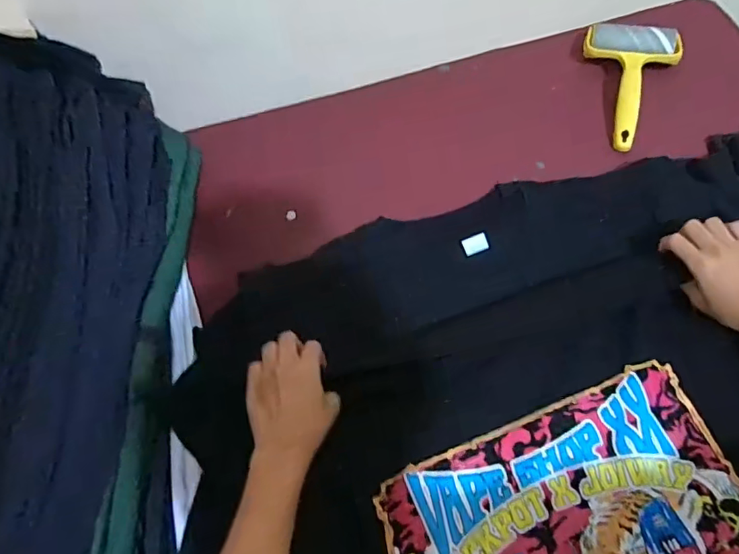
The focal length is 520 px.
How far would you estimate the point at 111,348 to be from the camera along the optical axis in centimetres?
46.3

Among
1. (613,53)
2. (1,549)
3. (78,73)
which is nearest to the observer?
(1,549)

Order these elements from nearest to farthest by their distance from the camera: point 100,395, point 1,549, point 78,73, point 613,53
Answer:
1. point 1,549
2. point 100,395
3. point 78,73
4. point 613,53

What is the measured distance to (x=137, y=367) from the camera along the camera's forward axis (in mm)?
475

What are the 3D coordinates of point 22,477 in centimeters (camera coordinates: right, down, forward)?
(-23.0, 13.4, 41.0)

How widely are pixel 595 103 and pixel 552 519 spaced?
1.695 ft

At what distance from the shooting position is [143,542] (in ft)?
1.541

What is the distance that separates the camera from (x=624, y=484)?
42.9 centimetres

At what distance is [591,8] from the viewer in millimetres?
1076

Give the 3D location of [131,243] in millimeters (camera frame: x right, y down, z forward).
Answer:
(-205, -33, 503)

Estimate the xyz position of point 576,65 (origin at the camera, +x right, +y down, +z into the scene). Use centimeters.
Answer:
(28.3, -29.1, 65.1)

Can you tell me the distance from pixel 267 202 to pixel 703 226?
48.2 cm

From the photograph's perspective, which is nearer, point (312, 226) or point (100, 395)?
point (100, 395)

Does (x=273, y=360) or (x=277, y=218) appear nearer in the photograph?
(x=273, y=360)

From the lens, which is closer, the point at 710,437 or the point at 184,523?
the point at 710,437

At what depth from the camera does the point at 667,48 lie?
57.6 centimetres

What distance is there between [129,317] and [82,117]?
0.195 meters

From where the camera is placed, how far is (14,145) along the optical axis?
465 millimetres

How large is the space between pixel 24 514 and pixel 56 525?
22mm

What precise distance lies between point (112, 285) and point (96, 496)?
161 millimetres

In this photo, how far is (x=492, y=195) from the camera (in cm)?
60.1

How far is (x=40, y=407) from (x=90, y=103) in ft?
0.910

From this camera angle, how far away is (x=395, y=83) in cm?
74.4
